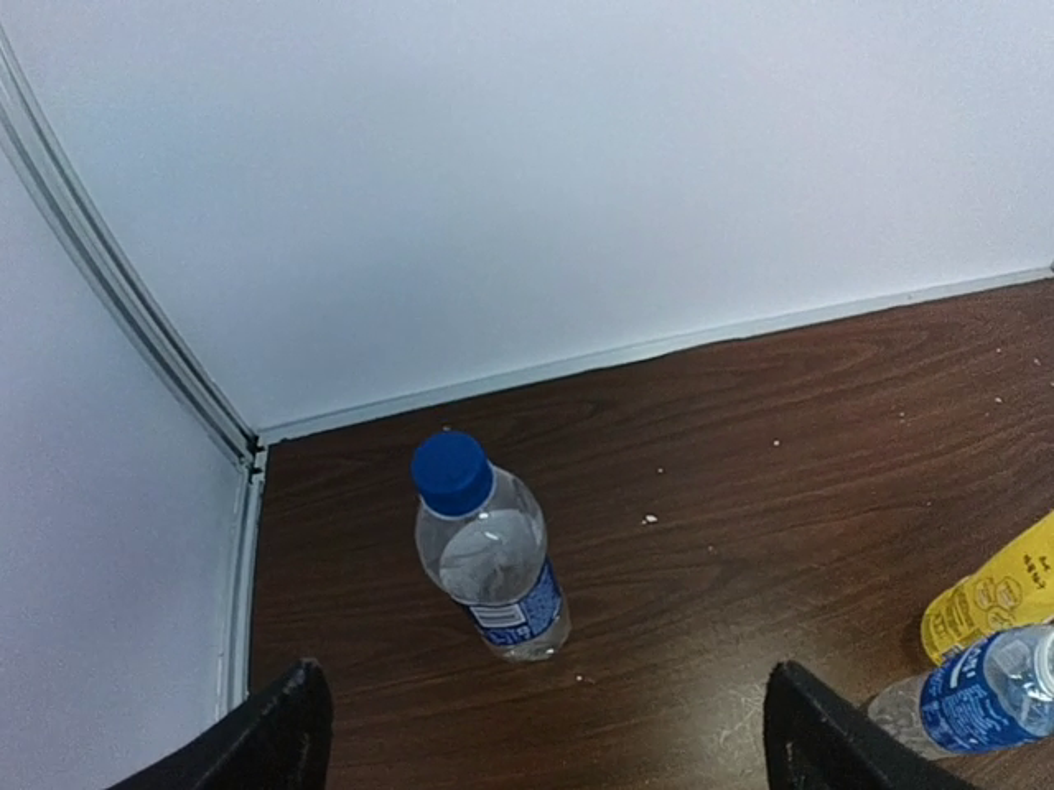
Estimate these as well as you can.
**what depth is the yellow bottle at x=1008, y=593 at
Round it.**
24 cm

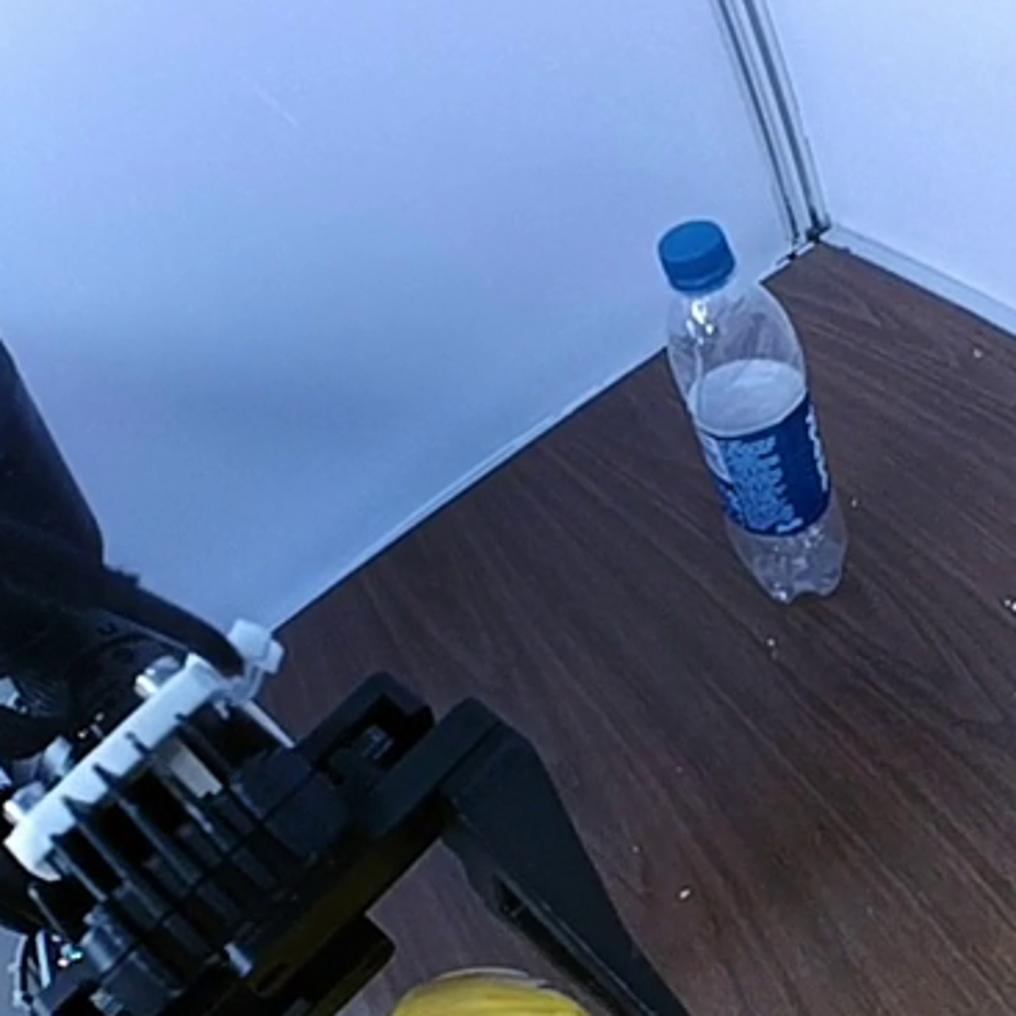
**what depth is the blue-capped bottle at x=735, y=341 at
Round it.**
39 cm

